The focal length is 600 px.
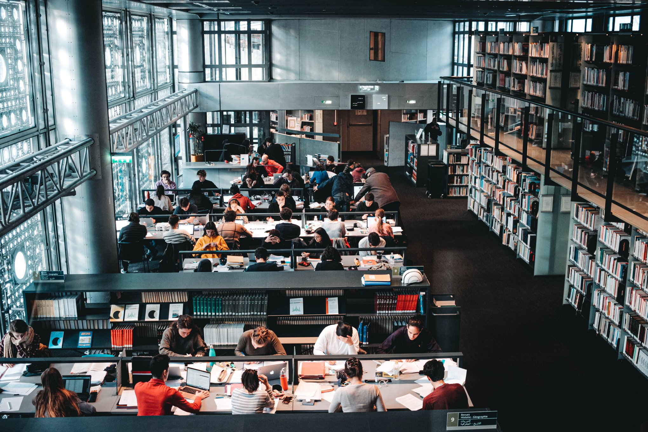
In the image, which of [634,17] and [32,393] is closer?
[32,393]

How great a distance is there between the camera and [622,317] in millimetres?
7469

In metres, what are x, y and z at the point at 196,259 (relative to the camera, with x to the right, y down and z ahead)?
(-1.77, 0.60, 8.39)

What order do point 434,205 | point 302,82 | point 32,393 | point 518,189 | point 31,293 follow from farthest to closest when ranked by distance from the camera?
point 302,82
point 434,205
point 518,189
point 31,293
point 32,393

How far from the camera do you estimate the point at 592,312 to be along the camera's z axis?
27.3ft

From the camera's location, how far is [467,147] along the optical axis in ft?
48.9

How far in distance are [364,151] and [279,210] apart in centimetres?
1241

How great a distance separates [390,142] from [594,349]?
41.9 ft

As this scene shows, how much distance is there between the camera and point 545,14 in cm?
1423

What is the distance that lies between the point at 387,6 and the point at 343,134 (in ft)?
34.6

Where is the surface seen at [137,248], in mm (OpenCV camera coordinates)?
(-2923, 516, 9484)

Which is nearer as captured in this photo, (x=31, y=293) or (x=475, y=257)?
(x=31, y=293)

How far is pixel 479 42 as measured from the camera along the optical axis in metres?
14.7

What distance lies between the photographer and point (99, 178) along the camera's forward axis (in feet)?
26.4

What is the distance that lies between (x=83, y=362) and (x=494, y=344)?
5.04 meters

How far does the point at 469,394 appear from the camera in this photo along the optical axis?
22.2 ft

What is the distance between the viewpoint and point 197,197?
11312 mm

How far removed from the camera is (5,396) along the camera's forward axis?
541 centimetres

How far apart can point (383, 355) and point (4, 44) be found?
5.68 metres

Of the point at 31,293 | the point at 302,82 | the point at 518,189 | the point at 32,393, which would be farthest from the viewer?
the point at 302,82

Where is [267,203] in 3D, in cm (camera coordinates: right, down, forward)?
(-112, -25, 1197)

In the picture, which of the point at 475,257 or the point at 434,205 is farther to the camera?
the point at 434,205

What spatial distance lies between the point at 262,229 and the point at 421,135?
819 cm
